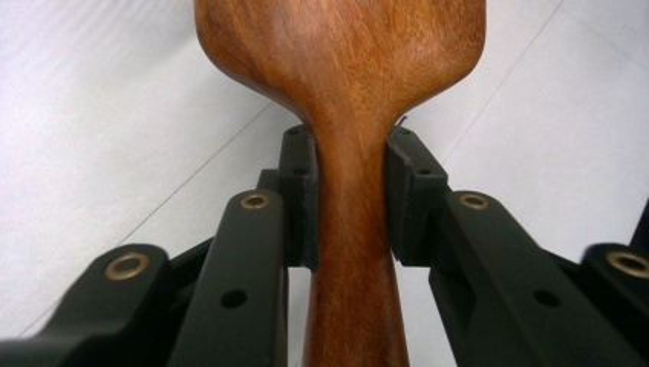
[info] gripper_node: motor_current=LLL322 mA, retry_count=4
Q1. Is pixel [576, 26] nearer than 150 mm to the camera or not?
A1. no

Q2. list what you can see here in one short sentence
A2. there's a brown wooden utensil, a pair of black gripper jaws with brass-colored fittings, and a pale surface with thin dark lines.

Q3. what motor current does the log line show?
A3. LLL322 mA

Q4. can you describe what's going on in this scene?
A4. a black two-jaw gripper is closed around the narrow part of a smooth brown wooden utensil, whose wide end points toward the top of the picture. behind it is a pale surface crossed by a few thin dark lines.

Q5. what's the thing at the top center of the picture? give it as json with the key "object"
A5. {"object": "brown wooden utensil with a wide, flat head"}

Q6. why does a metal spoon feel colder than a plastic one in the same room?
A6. metal conducts heat away from your hand faster than plastic does.

